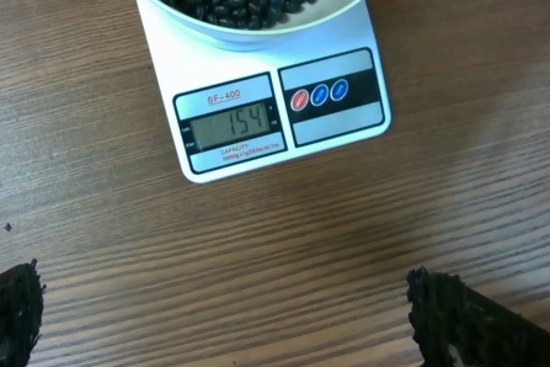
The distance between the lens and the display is 10.6 inches.
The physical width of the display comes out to 0.8 inches.
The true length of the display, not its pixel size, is 2.0 inches.
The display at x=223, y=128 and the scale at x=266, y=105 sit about 1.3 inches from each other.
